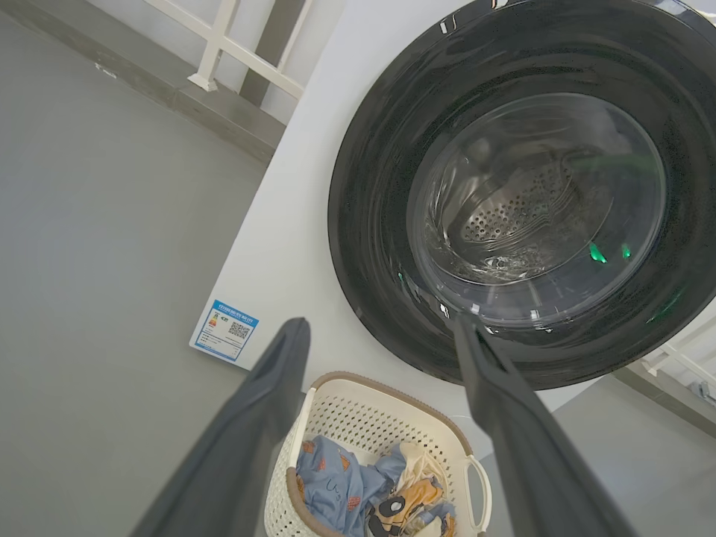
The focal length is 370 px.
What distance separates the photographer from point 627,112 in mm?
333

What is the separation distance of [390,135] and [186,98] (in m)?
0.956

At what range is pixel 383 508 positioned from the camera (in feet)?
1.636

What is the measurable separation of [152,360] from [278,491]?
260 millimetres

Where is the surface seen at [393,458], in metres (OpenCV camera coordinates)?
(0.054, 0.286, 0.555)

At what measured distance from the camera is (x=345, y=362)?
21.84 inches

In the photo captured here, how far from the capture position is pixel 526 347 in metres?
0.473

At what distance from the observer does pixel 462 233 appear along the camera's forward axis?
1.518 ft

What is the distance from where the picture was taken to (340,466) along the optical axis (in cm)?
51.1

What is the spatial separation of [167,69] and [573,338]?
1.260 m

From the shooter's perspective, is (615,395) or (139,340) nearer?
(139,340)

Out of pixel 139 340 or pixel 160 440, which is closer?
pixel 160 440

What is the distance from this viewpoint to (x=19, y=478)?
1.251 feet

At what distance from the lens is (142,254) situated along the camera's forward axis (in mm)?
664

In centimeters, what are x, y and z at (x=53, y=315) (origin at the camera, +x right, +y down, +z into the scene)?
(-40.3, 6.2, 51.5)

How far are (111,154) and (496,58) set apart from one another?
0.822 metres

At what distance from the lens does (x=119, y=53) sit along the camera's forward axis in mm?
1031

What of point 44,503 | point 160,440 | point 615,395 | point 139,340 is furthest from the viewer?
point 615,395

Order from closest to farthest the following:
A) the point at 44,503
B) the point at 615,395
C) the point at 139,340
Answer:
the point at 44,503
the point at 139,340
the point at 615,395

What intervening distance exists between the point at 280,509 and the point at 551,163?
489 mm

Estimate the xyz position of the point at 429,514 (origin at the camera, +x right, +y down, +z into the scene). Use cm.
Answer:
(9.7, 33.2, 48.9)

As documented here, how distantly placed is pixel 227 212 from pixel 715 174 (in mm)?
855

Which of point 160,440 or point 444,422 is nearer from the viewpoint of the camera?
point 160,440
